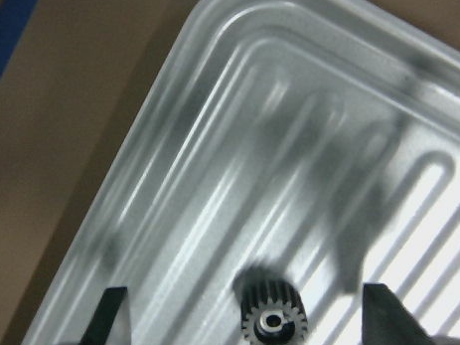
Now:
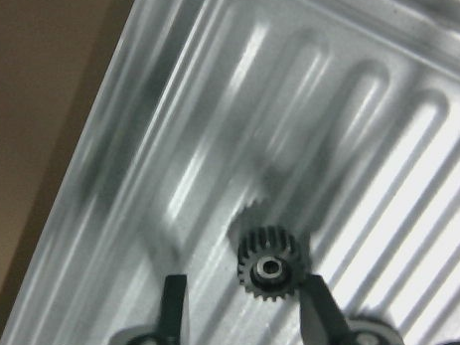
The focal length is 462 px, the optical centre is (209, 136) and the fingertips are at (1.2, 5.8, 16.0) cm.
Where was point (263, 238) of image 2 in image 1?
[264, 292]
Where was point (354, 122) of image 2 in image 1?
[363, 179]
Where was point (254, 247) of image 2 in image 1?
[256, 302]
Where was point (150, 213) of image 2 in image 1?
[164, 253]
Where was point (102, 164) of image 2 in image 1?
[123, 203]
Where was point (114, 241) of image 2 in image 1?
[127, 277]
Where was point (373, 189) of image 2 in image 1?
[380, 241]
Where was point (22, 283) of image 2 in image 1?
[36, 313]
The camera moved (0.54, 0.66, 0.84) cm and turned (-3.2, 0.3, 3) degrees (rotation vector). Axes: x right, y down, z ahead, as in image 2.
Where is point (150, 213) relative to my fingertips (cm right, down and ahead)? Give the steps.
In image 1: (164, 253)
Lens distortion: small
Without the rotation = (164, 253) rotated by (3.2, -0.3, -3) degrees = (168, 228)
Parallax in x = 168 − 150 = 18 px
Pixels from centre = 168 − 209 = -41 px
Depth = (focal length × move right − pixels from centre × move ahead) / parallax = (462 × 0.54 − (-41) × 0.84) / 18 = (249.48 − (-34.44)) / 18 = 283.92 / 18 = 15.8 cm
Right of the camera = (x − centre x) × depth / focal length = (150 − 209) × 15.8 / 462 = -2.0 cm
Down from the camera = (y − centre y) × depth / focal length = (213 − 136) × 15.8 / 462 = 2.6 cm
Offset = (right, down, depth) − fingertips = (-2.0, 2.6, 15.8) − (1.2, 5.8, 16.0) = (-3.2, -3.2, -0.2) cm
Would the fingertips close on that exact spot? no
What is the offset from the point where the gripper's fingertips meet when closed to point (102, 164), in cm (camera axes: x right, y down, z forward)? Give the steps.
In image 1: (123, 203)
Lens distortion: small
Without the rotation = (123, 203) rotated by (3.2, -0.3, -3) degrees = (124, 181)
Parallax in x = 124 − 102 = 22 px
Pixels from centre = 124 − 209 = -85 px
Depth = (focal length × move right − pixels from centre × move ahead) / parallax = (462 × 0.54 − (-85) × 0.84) / 22 = (249.48 − (-71.4)) / 22 = 320.88 / 22 = 14.6 cm
Right of the camera = (x − centre x) × depth / focal length = (102 − 209) × 14.6 / 462 = -3.4 cm
Down from the camera = (y − centre y) × depth / focal length = (164 − 136) × 14.6 / 462 = 0.9 cm
Offset = (right, down, depth) − fingertips = (-3.4, 0.9, 14.6) − (1.2, 5.8, 16.0) = (-4.6, -4.9, -1.4) cm
Would the fingertips close on that exact spot? no
